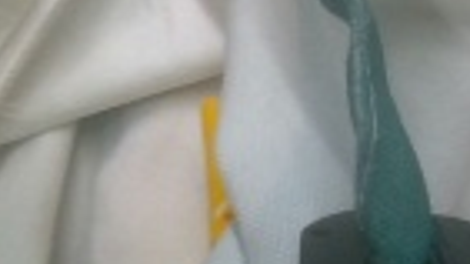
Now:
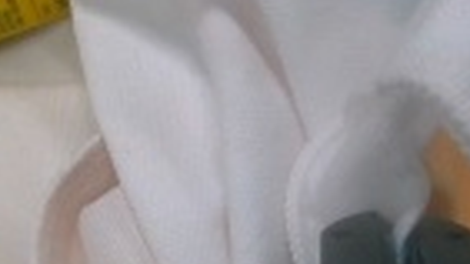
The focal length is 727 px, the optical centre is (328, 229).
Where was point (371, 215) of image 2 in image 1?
moved
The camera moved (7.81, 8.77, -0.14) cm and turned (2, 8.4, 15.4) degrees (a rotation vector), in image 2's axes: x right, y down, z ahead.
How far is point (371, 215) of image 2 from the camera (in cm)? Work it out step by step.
Same point in image 1: it moved, so can't triangulate
Estimated depth ≈ 10.4 cm
